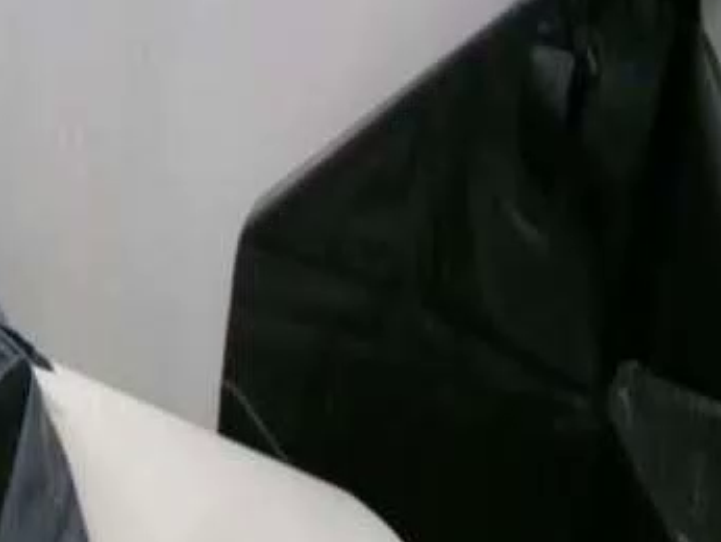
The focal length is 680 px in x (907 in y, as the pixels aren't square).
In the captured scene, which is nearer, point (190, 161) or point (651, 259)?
point (651, 259)

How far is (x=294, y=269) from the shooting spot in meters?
0.362

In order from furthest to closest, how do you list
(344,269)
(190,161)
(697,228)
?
(190,161) > (344,269) > (697,228)

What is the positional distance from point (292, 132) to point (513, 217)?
16.9 centimetres

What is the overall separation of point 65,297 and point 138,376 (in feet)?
0.425

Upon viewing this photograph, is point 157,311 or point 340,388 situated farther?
point 157,311

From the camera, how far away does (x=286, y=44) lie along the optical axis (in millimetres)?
430

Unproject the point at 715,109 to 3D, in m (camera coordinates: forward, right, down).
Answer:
(0.260, 0.120, -0.040)

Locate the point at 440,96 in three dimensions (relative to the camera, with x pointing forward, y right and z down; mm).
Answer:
(326, 35, -59)

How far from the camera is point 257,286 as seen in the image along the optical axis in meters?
0.371

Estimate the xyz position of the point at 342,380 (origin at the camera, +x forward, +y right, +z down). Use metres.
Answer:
(0.350, -0.010, 0.043)

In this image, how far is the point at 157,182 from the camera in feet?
1.694

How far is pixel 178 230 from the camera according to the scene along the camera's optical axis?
0.503 metres

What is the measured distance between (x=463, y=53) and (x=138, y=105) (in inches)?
11.94

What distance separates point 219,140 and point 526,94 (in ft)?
0.778

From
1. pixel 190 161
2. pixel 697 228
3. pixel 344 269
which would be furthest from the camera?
pixel 190 161

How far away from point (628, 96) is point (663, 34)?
19mm

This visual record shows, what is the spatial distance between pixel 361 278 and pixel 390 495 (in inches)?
3.25

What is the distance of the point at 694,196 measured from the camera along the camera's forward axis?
0.260 metres

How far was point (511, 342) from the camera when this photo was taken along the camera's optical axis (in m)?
0.303

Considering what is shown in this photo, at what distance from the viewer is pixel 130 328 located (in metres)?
0.548

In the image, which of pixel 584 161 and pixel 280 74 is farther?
pixel 280 74

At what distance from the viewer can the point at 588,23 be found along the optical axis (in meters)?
0.284
